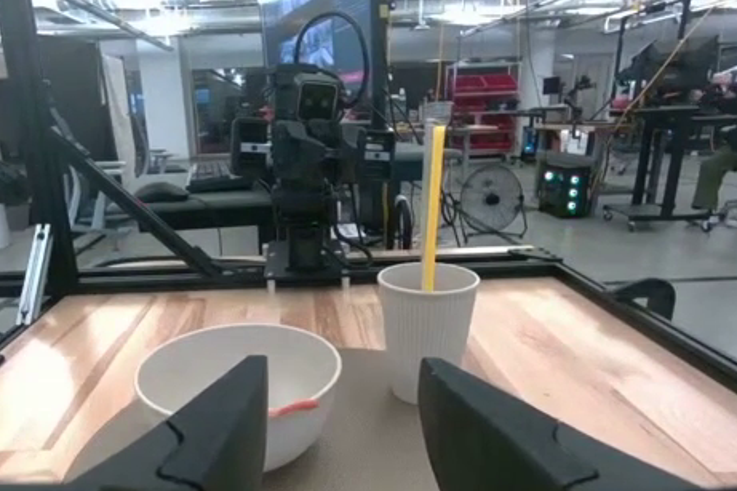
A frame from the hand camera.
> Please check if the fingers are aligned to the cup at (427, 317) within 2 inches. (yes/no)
no
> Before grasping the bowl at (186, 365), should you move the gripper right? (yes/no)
no
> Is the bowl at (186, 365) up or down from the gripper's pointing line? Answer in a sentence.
Move down.
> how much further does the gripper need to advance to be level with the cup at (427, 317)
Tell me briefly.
Around 10.8 inches to go.
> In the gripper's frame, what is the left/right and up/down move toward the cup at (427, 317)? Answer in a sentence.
It's 3.6 inches to the right and 4.2 inches down in the gripper's frame.
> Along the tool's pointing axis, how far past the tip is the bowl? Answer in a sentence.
It's 10.8 inches.
